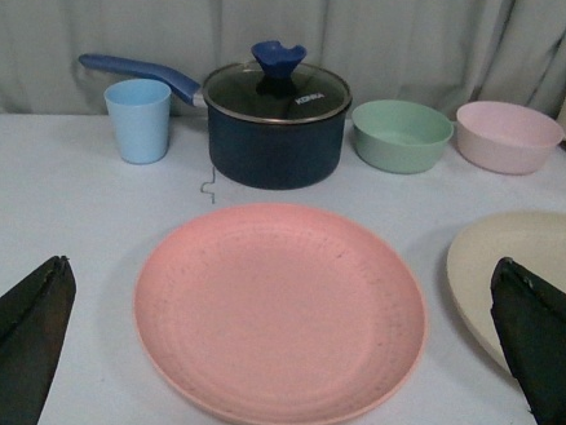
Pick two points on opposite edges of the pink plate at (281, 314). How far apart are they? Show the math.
True size ≈ 22.1 cm
Edge pixels: (136, 317), (425, 317)
Size in pixels = 425 - 136 = 289 px
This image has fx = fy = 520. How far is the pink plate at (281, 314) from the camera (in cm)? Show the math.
Distance from the camera = focal length * true size / size in pixels = 520 * 22.1 / 289 = 39.8 cm
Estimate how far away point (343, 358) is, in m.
0.389
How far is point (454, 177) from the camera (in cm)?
60.8
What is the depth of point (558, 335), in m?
0.081
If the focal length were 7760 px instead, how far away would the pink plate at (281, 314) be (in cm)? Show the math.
Distance from the camera = focal length * true size / size in pixels = 7760 * 22.1 / 289 = 593.4 cm
